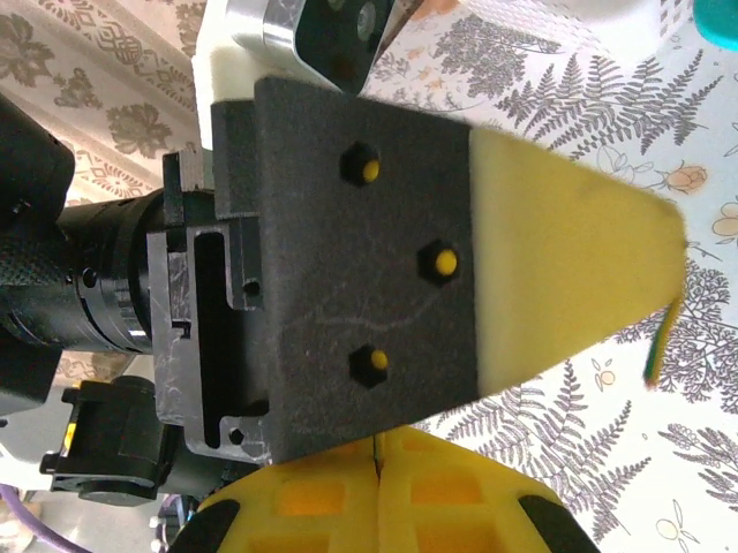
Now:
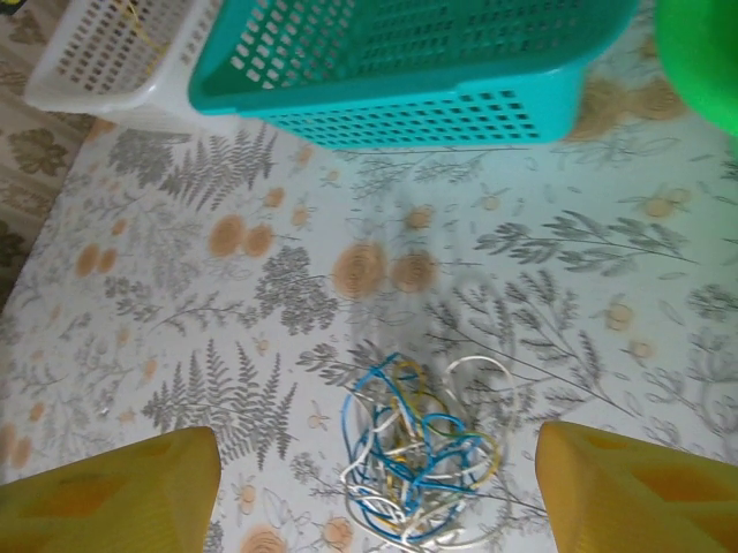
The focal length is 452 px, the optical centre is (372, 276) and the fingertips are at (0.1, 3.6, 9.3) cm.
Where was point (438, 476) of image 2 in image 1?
out of view
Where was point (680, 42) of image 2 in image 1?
out of view
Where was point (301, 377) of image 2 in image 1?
[661, 455]
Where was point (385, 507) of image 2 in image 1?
out of view
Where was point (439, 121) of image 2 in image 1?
out of view
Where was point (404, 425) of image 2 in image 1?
out of view
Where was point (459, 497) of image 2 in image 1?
out of view
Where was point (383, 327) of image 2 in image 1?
out of view
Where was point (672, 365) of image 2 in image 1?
out of view
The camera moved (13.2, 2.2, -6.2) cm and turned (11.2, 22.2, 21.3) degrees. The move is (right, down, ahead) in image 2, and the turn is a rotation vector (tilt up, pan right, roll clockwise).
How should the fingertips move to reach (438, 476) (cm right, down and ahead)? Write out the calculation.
Same point in image 1: out of view, so can't triangulate
Depth by eye ≈ 23.0 cm
Right of the camera = (x − centre x) × depth / focal length = (438 − 372) × 23.0 / 452 = 3.4 cm
Down from the camera = (y − centre y) × depth / focal length = (476 − 276) × 23.0 / 452 = 10.2 cm
From the fingertips = (right, down, depth) − fingertips = (3.4, 10.2, 23.0) − (0.1, 3.6, 9.3) = (3.3, 6.6, 13.7) cm
Would closing now pinch that exact spot? no
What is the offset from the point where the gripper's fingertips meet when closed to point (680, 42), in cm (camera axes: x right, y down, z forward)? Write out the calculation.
Same point in image 1: out of view, so can't triangulate
Depth by eye ≈ 15.6 cm
Right of the camera ≈ 10.8 cm
Down from the camera ≈ -8.2 cm
From the fingertips = (right, down, depth) − fingertips = (10.8, -8.2, 15.6) − (0.1, 3.6, 9.3) = (10.7, -11.8, 6.3) cm
Would closing now pinch that exact spot? no
